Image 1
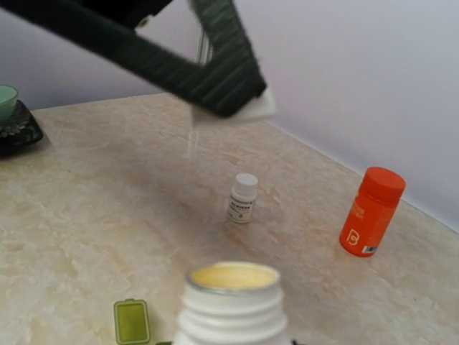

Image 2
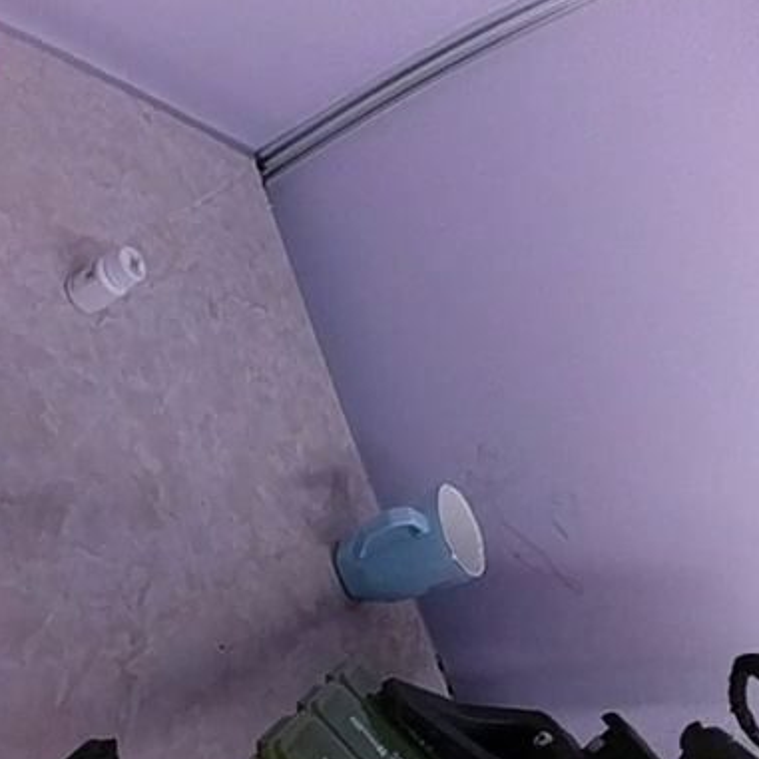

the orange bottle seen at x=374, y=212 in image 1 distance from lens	418 mm
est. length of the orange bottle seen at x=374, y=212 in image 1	117 mm
